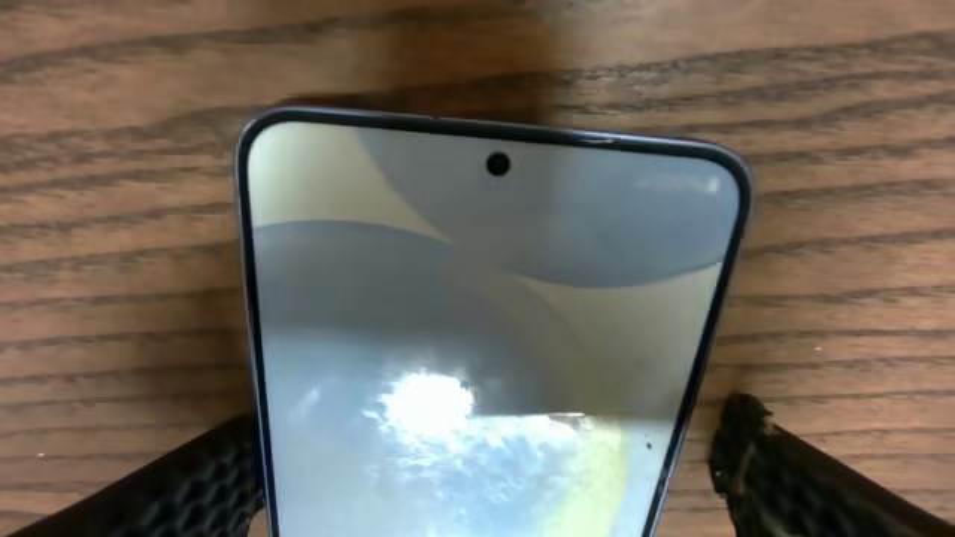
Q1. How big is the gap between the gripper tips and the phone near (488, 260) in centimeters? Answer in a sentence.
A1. The separation between the fingertips and the phone measures 3.9 cm.

